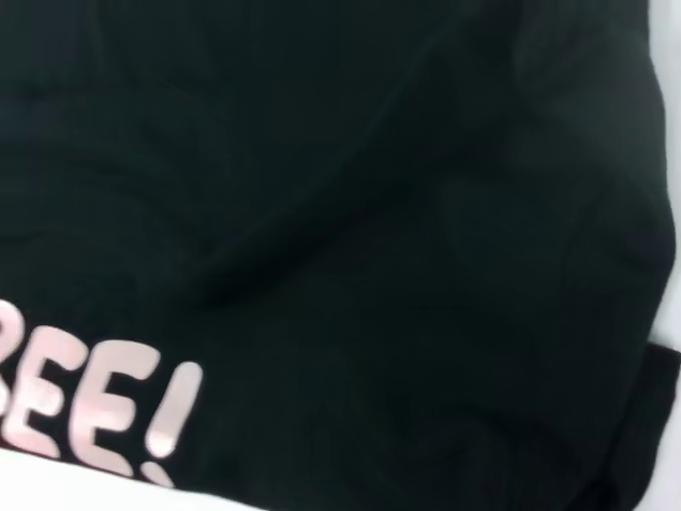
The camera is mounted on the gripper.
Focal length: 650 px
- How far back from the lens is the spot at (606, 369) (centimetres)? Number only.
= 26.3
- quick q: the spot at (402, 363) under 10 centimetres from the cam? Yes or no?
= No.
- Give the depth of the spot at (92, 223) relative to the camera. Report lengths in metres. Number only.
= 0.302
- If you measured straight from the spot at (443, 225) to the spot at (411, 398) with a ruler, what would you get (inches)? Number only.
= 2.9
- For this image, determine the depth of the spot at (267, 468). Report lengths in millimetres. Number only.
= 267
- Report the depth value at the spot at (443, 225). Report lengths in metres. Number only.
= 0.278
